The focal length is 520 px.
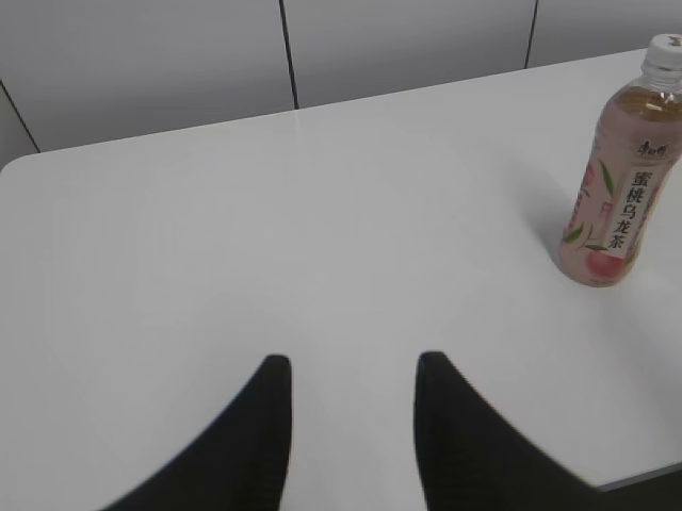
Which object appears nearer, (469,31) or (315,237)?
(315,237)

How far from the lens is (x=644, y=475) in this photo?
34.8 centimetres

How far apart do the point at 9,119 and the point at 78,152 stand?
0.450 ft

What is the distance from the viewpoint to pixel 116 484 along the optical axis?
36.9 cm

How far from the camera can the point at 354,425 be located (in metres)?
0.388

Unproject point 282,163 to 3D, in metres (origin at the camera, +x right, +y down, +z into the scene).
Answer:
(-0.072, -0.094, 0.656)

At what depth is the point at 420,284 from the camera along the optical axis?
19.16 inches

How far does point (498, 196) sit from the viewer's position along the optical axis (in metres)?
0.576

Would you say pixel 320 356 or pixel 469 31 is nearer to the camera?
pixel 320 356

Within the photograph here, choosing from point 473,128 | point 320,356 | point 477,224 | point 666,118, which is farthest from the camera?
point 473,128

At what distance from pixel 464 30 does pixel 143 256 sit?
0.574 m

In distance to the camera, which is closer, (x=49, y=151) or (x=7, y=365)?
(x=7, y=365)

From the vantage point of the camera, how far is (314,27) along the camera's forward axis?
0.753 m

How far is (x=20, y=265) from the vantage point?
0.549m

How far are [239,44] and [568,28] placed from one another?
51.4cm

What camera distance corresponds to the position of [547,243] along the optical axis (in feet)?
1.692

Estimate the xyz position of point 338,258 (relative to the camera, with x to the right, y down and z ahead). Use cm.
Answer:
(-0.2, 2.0, 52.1)

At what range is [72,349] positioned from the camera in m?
0.462

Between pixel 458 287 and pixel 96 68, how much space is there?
582 mm

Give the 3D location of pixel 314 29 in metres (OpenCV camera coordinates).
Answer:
(-0.037, -0.300, 0.755)

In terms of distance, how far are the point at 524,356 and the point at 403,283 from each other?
0.123 m

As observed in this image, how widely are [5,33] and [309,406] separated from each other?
632 mm

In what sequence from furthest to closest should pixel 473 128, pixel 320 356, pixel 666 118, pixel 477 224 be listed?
1. pixel 473 128
2. pixel 477 224
3. pixel 320 356
4. pixel 666 118
